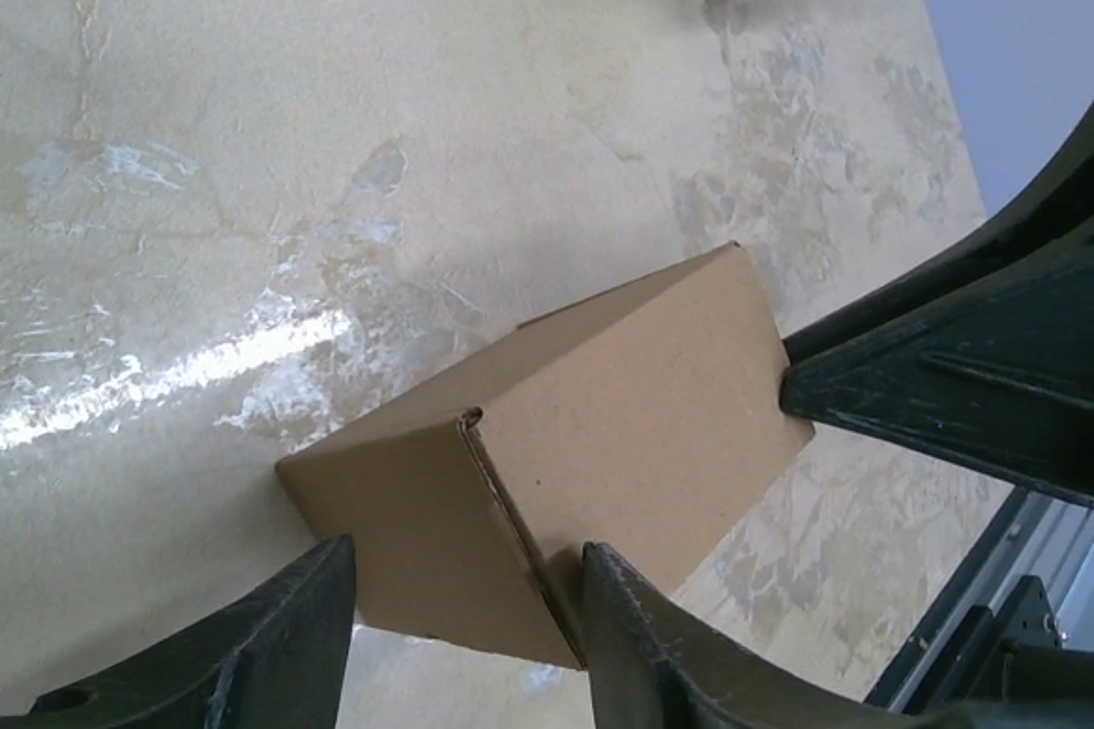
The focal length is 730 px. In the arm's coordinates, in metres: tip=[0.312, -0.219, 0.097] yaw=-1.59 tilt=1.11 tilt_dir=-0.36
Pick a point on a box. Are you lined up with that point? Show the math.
Box: at (620, 420)
Spot straight below the gripper: (466, 555)
Gap right in the picture ≈ 0.032 m
Gap up in the picture ≈ 0.030 m
Picture right, in the arm's axes = (cos(yaw), sin(yaw)) = (cos(-1.59), sin(-1.59)) = (-0.019, -1.000)
Picture up, in the arm's axes = (-sin(yaw), cos(yaw)) = (1.000, -0.019)
Move = gap right · picture right + gap up · picture up = 0.032 · (-0.019, -1.000) + 0.030 · (1.000, -0.019) = (0.029, -0.033) m
New position = tip + move = (0.312, -0.219) + (0.029, -0.033) = (0.341, -0.252) m
Distance to move = √(0.029² + (-0.033)²) = 0.044 m
Lined up (within 0.02 m)? 0.044 ≥ 0.02, so no
